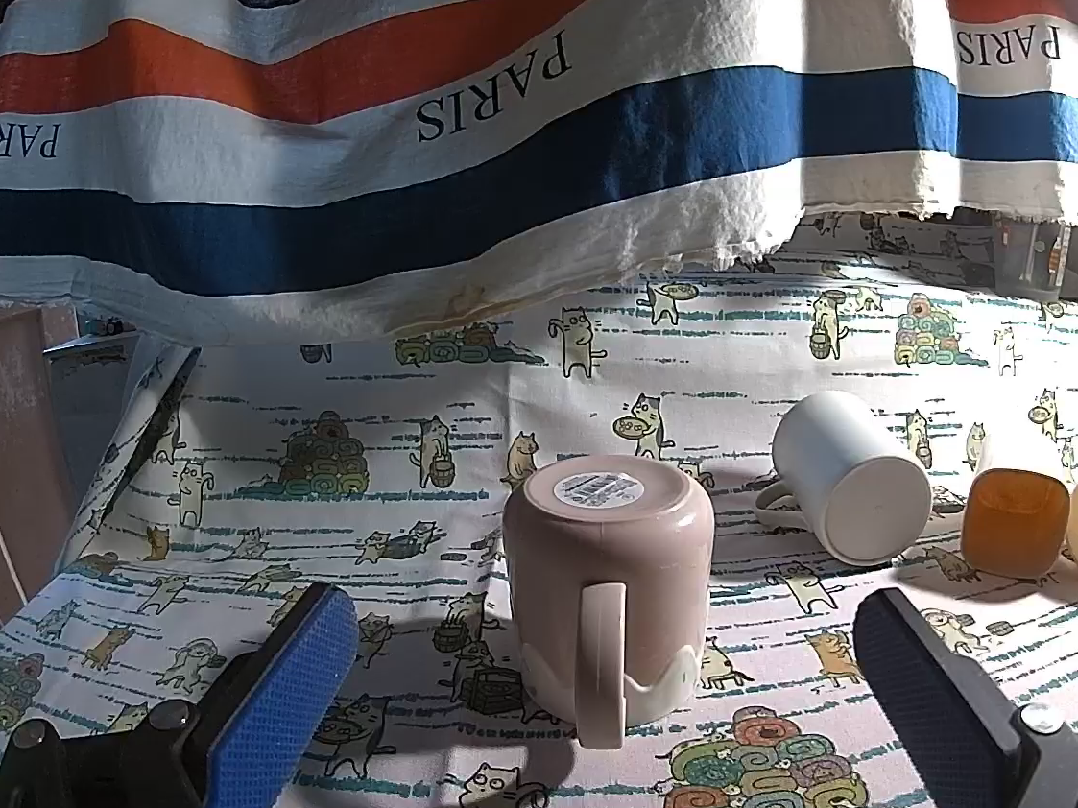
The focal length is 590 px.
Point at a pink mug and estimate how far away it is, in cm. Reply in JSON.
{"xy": [610, 594], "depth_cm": 18.9}
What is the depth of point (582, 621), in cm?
18.2
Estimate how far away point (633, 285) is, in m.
0.432
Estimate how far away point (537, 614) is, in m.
0.208
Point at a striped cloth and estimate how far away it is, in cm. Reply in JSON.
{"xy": [509, 66], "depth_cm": 34.2}
